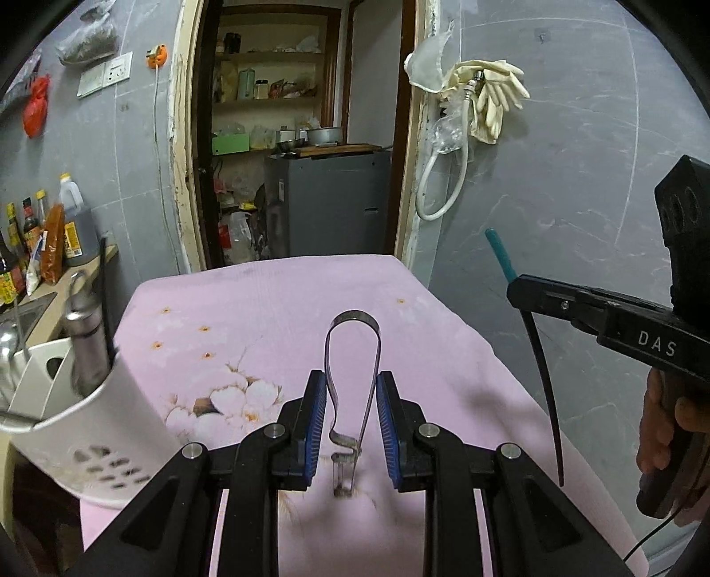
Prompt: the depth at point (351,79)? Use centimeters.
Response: 129.2

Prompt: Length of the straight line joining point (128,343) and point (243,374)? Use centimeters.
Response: 16.9

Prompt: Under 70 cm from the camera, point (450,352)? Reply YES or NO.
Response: YES.

